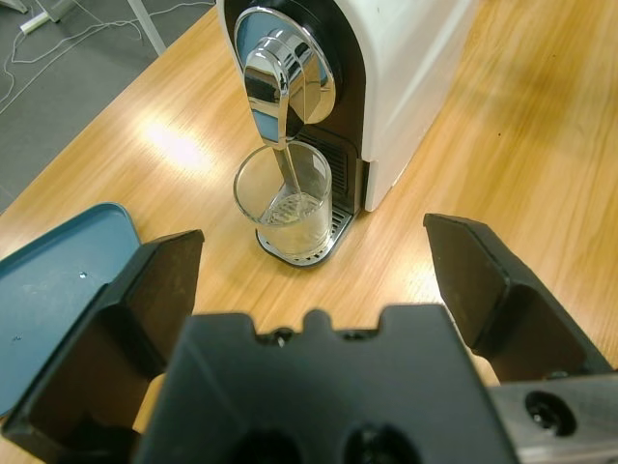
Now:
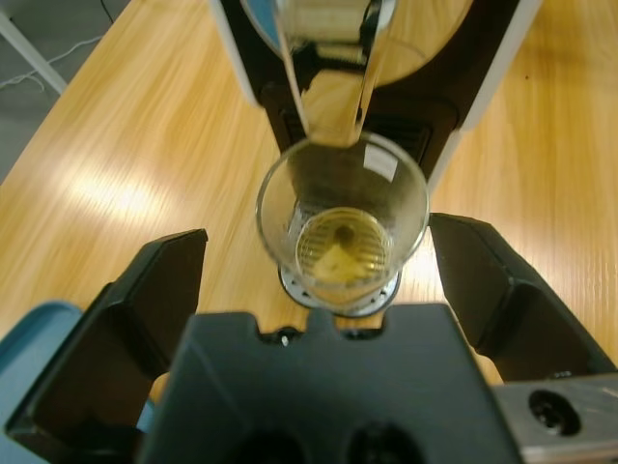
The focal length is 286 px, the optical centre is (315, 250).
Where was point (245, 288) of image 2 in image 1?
[240, 230]
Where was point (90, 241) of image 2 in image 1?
[147, 171]
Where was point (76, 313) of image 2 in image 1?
[126, 215]
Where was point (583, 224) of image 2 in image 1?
hidden
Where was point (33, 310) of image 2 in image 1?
[97, 205]
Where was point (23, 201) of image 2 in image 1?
[109, 131]
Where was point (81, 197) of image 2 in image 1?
[150, 139]
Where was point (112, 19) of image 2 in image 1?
out of view
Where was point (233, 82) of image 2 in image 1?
hidden
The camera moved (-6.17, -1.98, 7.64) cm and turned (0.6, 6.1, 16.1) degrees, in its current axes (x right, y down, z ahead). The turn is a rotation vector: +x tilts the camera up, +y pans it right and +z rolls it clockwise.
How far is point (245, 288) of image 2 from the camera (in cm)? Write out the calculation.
Match in image 1: (240, 230)
Lens distortion: small
Without the rotation = (240, 230) rotated by (-0.6, -6.1, -16.1) degrees = (204, 259)
Shift in x = 204 - 245 = -41 px
Pixels from centre = 204 - 315 = -111 px
Depth = (focal length × move right - pixels from centre × move ahead) / shift = (286 × (-6.17) - (-111) × 7.64) / (-41) = (-1764.62 - (-848.04)) / (-41) = -916.58 / (-41) = 22.4 cm
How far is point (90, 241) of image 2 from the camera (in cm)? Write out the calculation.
Match in image 1: (147, 171)
Lens distortion: small
Without the rotation = (147, 171) rotated by (-0.6, -6.1, -16.1) degrees = (87, 226)
Shift in y = 226 - 241 = -15 px
Pixels from centre = 226 - 250 = -24 px
Depth = (focal length × move down - pixels from centre × move ahead) / shift = (286 × (-1.98) - (-24) × 7.64) / (-15) = (-566.28 - (-183.36)) / (-15) = -382.92 / (-15) = 25.5 cm
